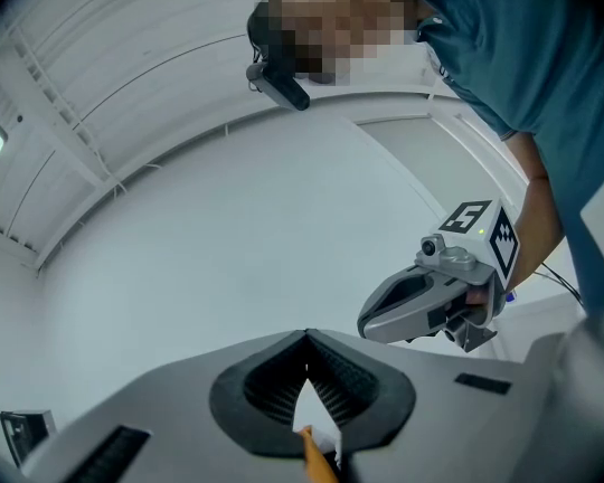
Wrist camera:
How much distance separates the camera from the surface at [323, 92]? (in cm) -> ~110.0 centimetres.
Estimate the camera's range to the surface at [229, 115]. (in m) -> ~0.988 metres.
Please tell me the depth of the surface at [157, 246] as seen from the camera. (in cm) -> ~75.0 centimetres.
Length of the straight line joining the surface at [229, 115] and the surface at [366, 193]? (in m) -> ~1.081 metres.
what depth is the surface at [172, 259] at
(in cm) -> ~71.3 centimetres.
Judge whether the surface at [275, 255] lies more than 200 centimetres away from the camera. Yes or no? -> No.
